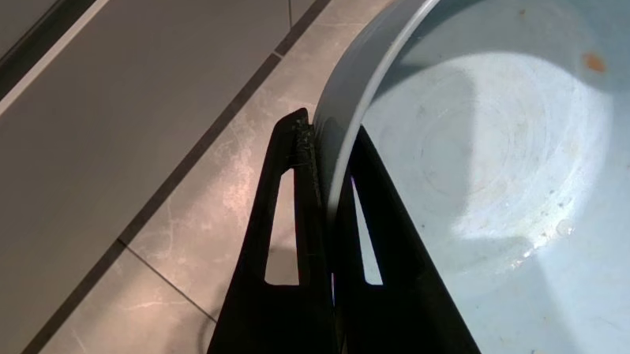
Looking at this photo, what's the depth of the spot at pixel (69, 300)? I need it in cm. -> It's 67.6 centimetres away.
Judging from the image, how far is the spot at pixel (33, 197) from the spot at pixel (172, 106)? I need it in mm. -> Approximately 170 millimetres.
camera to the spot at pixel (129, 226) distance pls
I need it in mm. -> The depth is 708 millimetres.
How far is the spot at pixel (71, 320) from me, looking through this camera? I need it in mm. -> The spot at pixel (71, 320) sits about 673 millimetres away.
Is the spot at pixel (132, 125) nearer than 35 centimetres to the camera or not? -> Nope.
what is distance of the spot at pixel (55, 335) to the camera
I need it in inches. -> Its depth is about 26.4 inches.
